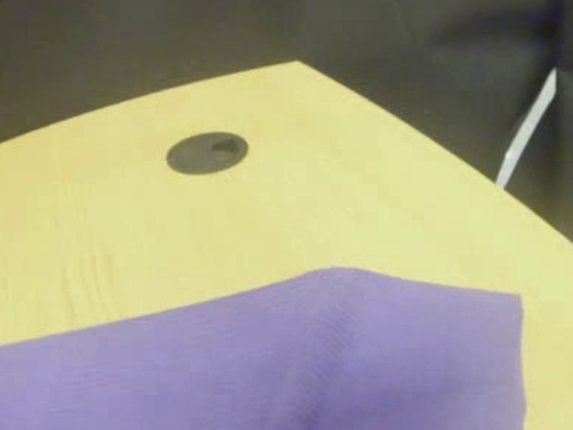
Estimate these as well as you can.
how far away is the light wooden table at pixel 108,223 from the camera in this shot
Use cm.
23.7 centimeters

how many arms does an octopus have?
An octopus has eight arms.

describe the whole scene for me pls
A light wood tabletop fills most of the view, with a dark oval cable-hole cover set in it near the far corner. A piece of purple fabric lies across the near part of the table. The background is dark, with a thin pale strip showing past the right edge of the table.

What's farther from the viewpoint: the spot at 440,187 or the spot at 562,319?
the spot at 440,187

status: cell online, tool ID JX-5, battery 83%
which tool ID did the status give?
The tool ID is JX-5.

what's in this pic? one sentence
The corner of a light wood tabletop with a dark oval cover in it and purple cloth laid across the front, against a dark background.

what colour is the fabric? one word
Purple

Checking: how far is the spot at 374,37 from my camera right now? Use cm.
42.3 centimeters

